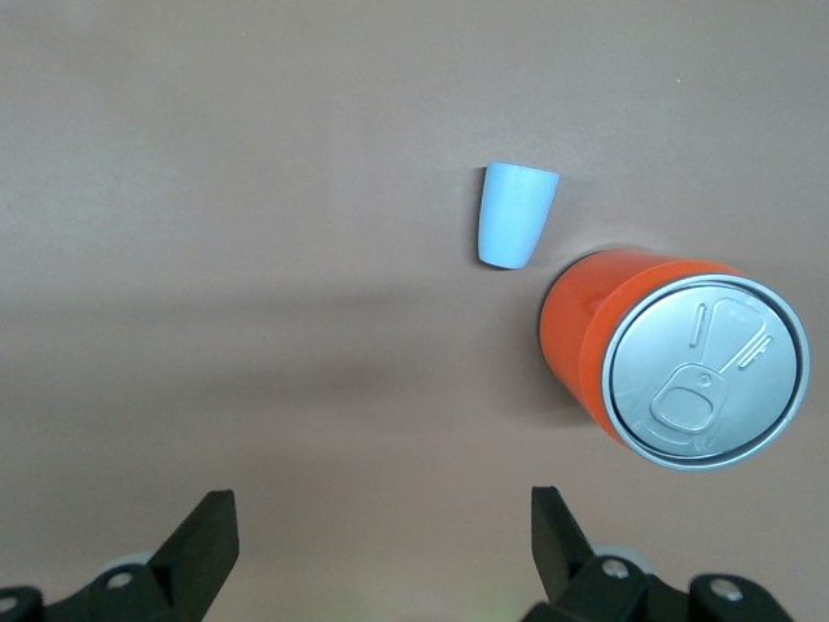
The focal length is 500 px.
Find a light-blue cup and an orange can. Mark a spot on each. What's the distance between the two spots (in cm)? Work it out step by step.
Light-blue cup: pixel (520, 193), depth ≈ 52.9 cm
Orange can: pixel (683, 355), depth ≈ 43.4 cm
Difference in the image plane ≈ 20.4 cm
Depth difference = 52.9 - 43.4 = 9.5 cm
Straight-line distance = √(difference in the image plane² + depth difference²) = √(20.4² + 9.5²) = 22.5 cm
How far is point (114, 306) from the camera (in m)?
0.62
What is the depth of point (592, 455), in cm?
64.0
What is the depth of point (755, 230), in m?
0.58
